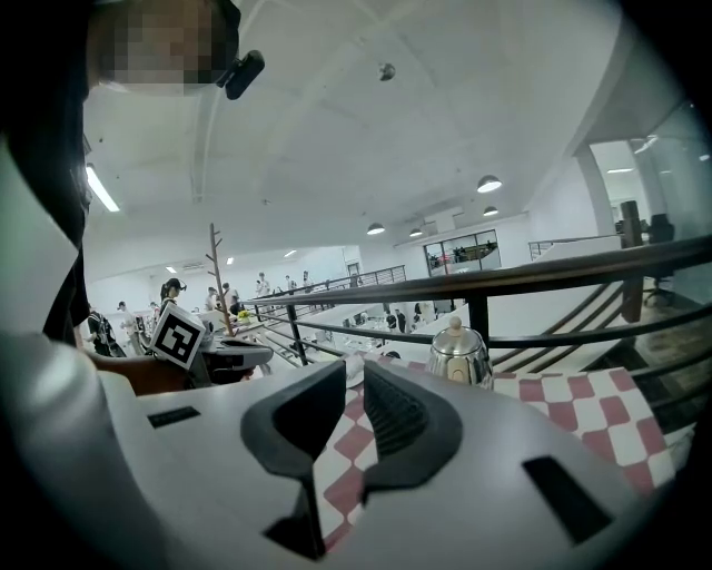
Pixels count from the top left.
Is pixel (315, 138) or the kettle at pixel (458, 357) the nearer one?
the kettle at pixel (458, 357)

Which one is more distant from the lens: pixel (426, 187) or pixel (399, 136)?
pixel (426, 187)

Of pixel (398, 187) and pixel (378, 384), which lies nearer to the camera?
pixel (378, 384)

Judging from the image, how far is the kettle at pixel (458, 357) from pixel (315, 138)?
about 3.55 m

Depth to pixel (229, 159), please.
about 2.19 m

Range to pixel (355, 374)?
about 0.56 m

